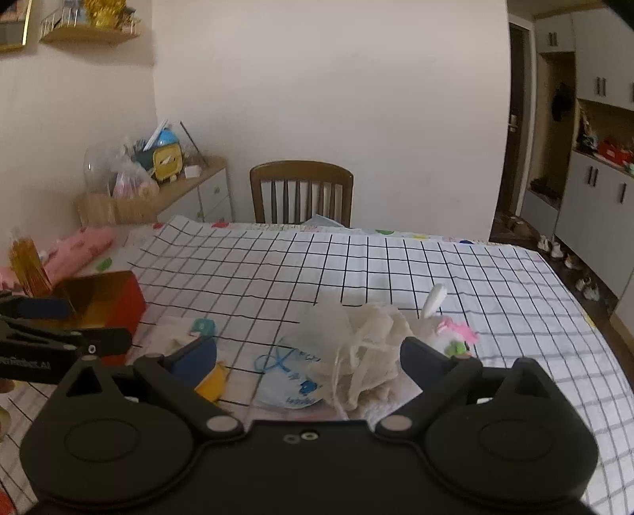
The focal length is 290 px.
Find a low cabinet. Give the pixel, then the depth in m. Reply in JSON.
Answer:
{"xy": [190, 194], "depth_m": 0.957}

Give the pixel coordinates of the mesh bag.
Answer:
[365,337]

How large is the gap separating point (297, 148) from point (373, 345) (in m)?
1.141

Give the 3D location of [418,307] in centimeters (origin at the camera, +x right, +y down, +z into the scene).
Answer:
(16.1, 5.6, 42.5)

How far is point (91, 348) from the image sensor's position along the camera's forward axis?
0.135 metres

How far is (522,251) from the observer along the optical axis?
1.830 feet

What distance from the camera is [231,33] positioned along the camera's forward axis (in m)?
0.928

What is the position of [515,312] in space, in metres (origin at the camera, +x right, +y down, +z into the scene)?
(0.333, 0.069, 0.396)

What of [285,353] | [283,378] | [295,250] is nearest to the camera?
[283,378]

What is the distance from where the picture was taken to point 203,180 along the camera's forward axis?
104.2 centimetres

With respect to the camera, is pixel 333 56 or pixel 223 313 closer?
pixel 223 313

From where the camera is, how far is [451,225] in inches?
51.55

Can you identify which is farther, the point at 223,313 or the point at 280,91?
the point at 280,91

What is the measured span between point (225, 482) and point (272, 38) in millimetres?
1358

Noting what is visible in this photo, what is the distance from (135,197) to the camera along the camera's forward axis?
786 mm

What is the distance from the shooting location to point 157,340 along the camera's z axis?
342 mm

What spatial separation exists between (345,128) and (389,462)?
127.1 cm

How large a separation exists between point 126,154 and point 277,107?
2.190ft

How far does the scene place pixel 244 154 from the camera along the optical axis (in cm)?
123.9
